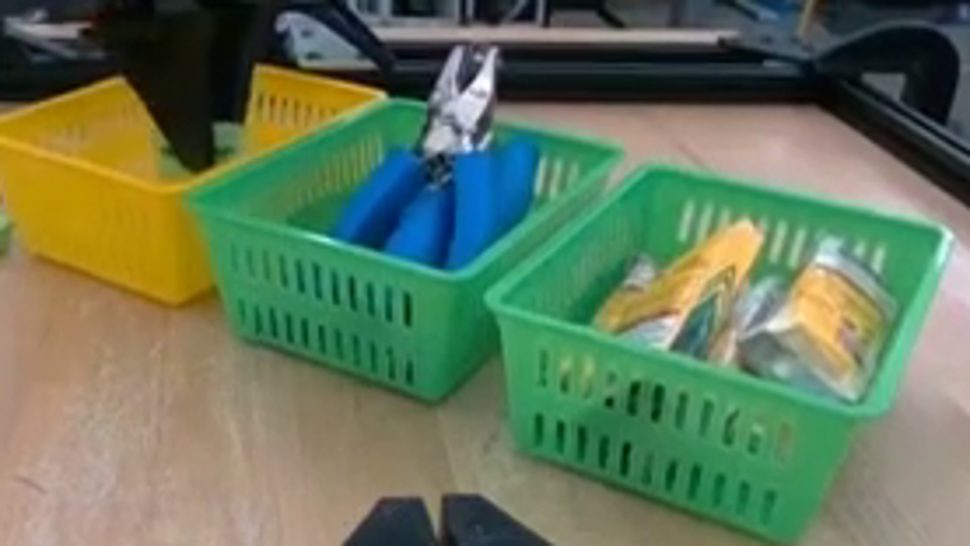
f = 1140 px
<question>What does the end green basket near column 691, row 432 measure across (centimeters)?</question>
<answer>11.6 cm</answer>
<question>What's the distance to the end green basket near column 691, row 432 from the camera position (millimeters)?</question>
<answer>322 mm</answer>
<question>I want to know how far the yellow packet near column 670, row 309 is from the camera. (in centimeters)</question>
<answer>34.7 cm</answer>
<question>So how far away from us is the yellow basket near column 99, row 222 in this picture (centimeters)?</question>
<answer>44.6 cm</answer>
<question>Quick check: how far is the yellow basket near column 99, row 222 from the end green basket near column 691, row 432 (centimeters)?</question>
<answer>24.0 cm</answer>
